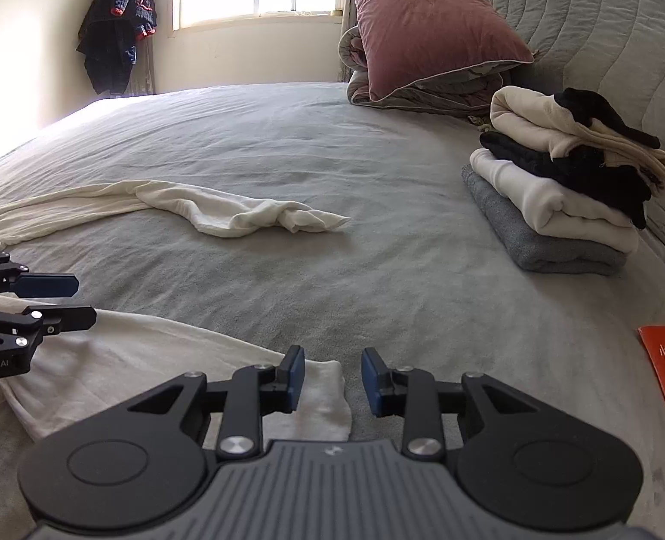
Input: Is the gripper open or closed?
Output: The gripper in the foreground is open, with a gap between its two fingers.
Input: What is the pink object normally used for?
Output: It is a pillow, normally used for resting the head or as a cushion.
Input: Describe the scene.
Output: A black gripper is over a bed covered with a wrinkled grey sheet, with white fabric lying in front of it and part of another black gripper at the left. A stack of folded clothes sits on the right, and a pink pillow rests on folded bedding at the back. Dark clothing hangs in the far corner near a bright window.
Input: The surface at (x=558, y=222) — depth? I need it in cm. Number only.
Output: 23.4
Input: If you measured from the camera, would the surface at (x=115, y=228) or the dusty-pink velvet pillow at (x=431, y=37) be closer?
Output: surface at (x=115, y=228)
